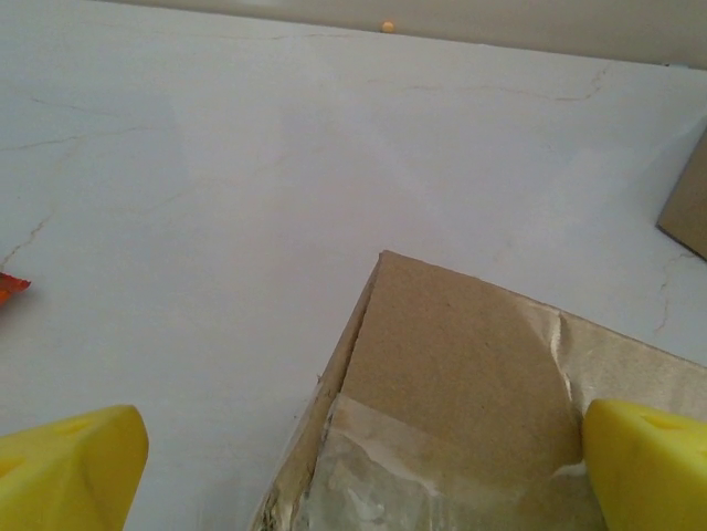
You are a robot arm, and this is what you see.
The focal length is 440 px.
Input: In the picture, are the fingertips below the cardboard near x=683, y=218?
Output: yes
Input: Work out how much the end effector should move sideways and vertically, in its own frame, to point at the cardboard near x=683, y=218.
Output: right by 23.9 centimetres; down by 3.4 centimetres
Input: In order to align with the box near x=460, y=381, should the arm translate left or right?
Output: right
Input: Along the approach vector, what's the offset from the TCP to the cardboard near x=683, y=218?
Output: approx. 23.3 centimetres
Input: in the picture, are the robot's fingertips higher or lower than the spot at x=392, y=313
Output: lower
